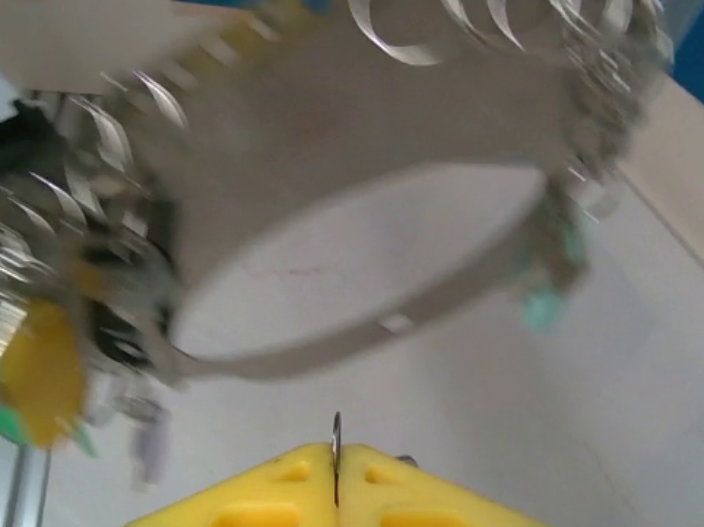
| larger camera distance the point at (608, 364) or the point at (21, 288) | The point at (608, 364). |
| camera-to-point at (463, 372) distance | 50.5 centimeters. |
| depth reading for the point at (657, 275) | 68.1 centimeters. |
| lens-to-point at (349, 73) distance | 10.6 centimeters. |
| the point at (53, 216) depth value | 11.8 centimeters. |
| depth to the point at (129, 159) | 11.0 centimeters. |
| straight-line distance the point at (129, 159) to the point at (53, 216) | 2.4 centimeters. |
